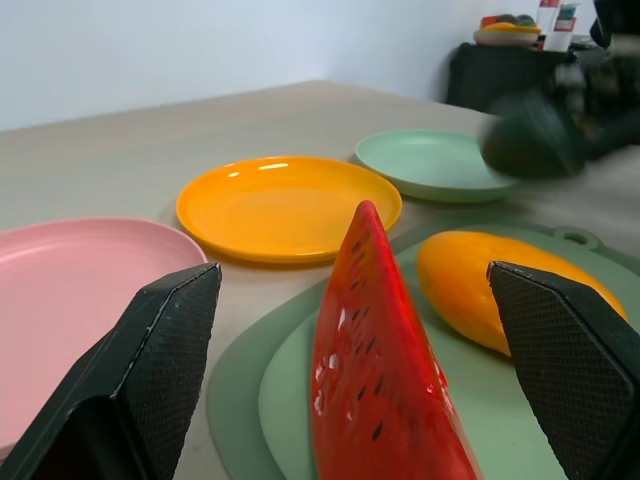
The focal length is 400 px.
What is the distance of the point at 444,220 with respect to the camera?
13.77 inches

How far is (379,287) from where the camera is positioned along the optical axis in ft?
0.45

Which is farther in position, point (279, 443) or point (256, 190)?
point (256, 190)

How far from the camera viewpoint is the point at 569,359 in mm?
71

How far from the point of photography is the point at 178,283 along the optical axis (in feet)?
0.26

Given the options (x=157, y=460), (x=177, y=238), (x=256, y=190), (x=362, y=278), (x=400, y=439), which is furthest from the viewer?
(x=256, y=190)

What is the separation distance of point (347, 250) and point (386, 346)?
6.9 cm

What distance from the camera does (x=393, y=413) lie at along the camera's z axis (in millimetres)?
101

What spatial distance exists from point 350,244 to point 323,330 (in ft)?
0.13

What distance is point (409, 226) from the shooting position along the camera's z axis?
339 mm

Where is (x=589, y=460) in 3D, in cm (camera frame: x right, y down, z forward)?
(4.6, 3.7, 6.6)

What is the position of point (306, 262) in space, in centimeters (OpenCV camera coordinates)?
(-0.9, 1.5, 28.7)

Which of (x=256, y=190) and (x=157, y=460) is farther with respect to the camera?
(x=256, y=190)

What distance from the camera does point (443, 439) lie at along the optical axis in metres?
0.08

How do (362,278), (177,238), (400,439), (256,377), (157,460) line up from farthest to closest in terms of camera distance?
(177,238), (256,377), (362,278), (400,439), (157,460)

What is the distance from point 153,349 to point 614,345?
75 mm

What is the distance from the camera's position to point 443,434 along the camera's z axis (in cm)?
8.4

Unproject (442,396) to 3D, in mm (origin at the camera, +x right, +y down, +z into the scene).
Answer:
(29, 36, 92)

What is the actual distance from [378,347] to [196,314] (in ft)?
0.20

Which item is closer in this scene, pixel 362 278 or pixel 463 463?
pixel 463 463

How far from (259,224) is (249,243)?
3.6 centimetres

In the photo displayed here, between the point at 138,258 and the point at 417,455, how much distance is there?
0.25 meters

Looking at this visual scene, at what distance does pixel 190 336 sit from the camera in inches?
3.17
